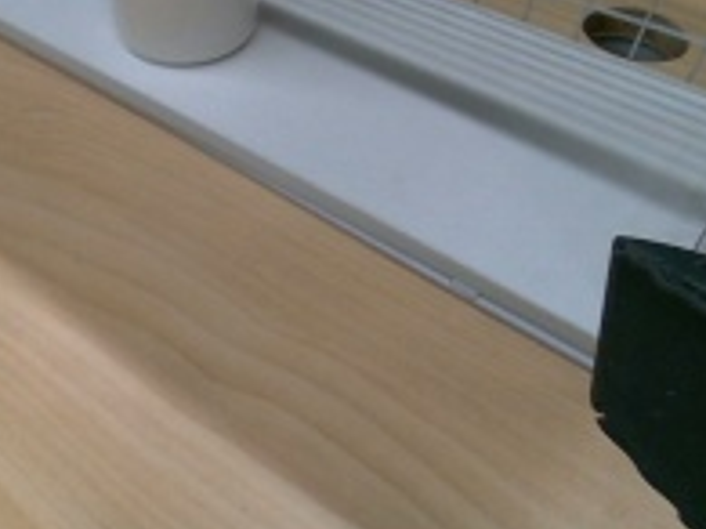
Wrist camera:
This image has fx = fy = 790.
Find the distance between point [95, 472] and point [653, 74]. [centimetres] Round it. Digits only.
28
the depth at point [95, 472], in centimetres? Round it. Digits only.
22
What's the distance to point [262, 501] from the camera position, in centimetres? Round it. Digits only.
23
